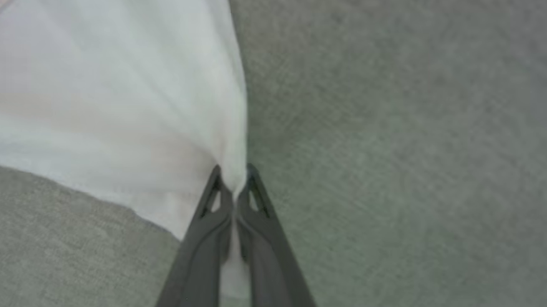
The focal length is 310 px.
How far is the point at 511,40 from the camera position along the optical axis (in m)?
0.114

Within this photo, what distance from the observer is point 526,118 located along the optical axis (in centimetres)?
12.5

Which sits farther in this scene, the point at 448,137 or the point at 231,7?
the point at 448,137

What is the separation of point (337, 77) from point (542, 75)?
8.0 cm

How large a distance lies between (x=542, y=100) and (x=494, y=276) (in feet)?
0.249

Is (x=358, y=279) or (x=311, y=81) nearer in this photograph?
(x=311, y=81)

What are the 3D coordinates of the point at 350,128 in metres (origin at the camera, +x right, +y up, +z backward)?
(0.027, 0.009, -0.111)

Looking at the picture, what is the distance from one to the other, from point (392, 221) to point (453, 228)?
2.7cm

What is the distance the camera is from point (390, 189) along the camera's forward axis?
12.1cm

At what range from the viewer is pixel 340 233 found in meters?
0.122

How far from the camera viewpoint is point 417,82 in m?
0.111

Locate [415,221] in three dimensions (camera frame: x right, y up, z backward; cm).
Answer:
(5.5, -2.7, -12.7)

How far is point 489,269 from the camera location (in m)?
0.141

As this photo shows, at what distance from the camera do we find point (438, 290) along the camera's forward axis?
0.455ft

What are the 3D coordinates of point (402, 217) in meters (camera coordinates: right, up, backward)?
(0.050, -0.025, -0.125)

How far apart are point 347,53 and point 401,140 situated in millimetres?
38

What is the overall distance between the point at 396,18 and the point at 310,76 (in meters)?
0.033

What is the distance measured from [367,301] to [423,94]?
8.7 centimetres

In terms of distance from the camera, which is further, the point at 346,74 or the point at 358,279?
the point at 358,279

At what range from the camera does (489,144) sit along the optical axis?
0.408ft

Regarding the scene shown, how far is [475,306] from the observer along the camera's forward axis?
0.146 metres
